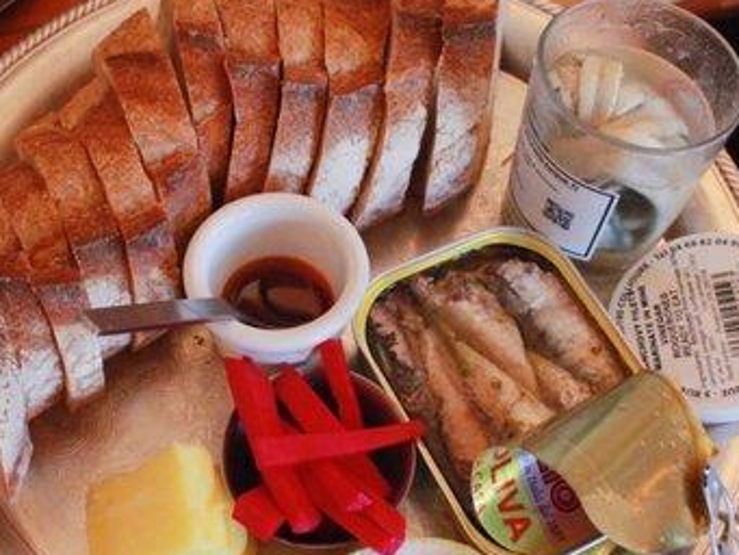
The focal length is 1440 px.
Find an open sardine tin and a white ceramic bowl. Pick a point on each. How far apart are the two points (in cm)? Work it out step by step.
Open sardine tin: pixel (571, 449), depth ≈ 47.8 cm
White ceramic bowl: pixel (278, 239), depth ≈ 54.1 cm
Offset across the image ≈ 12.4 cm
Depth offset = 54.1 − 47.8 = 6.3 cm
Straight-line distance = √(offset across the image² + depth offset²) = √(12.4² + 6.3²) = 13.9 cm
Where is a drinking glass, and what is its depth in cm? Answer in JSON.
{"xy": [620, 124], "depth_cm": 52.3}
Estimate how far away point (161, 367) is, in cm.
55.2
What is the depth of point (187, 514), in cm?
48.3
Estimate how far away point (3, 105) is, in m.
0.584
